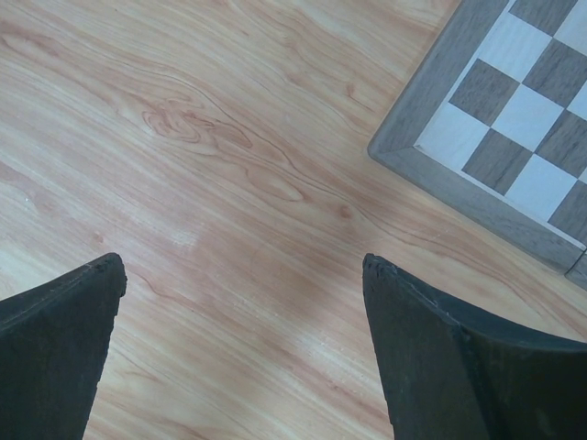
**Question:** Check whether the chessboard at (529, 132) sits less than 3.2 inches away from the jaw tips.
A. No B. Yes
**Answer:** A

